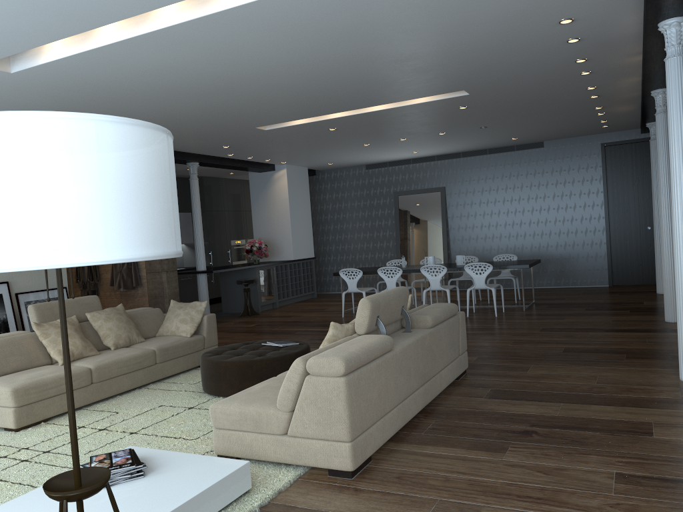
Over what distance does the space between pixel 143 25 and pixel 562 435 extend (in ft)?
13.5

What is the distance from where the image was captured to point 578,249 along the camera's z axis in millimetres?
11870

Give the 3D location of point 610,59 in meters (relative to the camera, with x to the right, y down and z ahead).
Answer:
(2.79, -2.03, 6.13)

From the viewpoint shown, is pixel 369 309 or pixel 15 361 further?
pixel 15 361

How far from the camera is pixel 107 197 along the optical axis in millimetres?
1461

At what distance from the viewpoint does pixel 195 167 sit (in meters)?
10.7

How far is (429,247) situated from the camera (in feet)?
43.1

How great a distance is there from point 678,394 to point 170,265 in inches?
286

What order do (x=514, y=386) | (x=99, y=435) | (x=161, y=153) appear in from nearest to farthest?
(x=161, y=153), (x=99, y=435), (x=514, y=386)

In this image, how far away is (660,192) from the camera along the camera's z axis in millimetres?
7399

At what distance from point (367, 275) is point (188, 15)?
6.69 meters

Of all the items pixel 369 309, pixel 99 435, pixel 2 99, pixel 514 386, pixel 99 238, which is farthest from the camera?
pixel 2 99

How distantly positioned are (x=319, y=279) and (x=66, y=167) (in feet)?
43.3

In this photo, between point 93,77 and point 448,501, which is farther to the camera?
point 93,77

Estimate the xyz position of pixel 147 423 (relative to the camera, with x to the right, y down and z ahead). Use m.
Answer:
(-1.53, 1.32, 4.66)

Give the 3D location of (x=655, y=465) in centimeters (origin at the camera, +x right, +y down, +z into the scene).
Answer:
(173, 115, 325)

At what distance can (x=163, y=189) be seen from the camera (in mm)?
1631

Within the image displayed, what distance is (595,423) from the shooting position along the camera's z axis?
3985 millimetres

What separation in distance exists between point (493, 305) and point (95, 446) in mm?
7426

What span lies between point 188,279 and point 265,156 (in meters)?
3.59

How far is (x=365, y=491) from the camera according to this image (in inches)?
126

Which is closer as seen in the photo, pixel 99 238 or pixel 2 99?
pixel 99 238

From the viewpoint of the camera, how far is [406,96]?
280 inches
